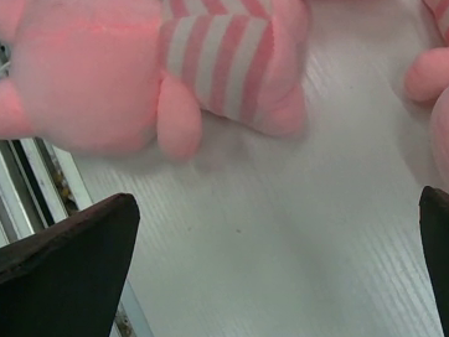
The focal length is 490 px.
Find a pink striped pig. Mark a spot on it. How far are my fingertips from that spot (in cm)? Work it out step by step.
Where the fingertips would meet: pixel (276, 202), depth ≈ 14.9 cm
Pink striped pig: pixel (119, 67), depth ≈ 26.7 cm
Ahead = object depth - fingertip depth = 26.7 - 14.9 = 11.8 cm
Right of the fingertips ≈ -9.0 cm
Down from the fingertips ≈ -5.8 cm
Straight-line distance = sqrt(ahead^2 + right^2 + down^2) = sqrt(11.8^2 + (-9.0)^2 + (-5.8)^2) = 15.9 cm
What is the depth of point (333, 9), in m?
0.348
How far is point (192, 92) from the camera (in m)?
0.282
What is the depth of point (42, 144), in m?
0.347
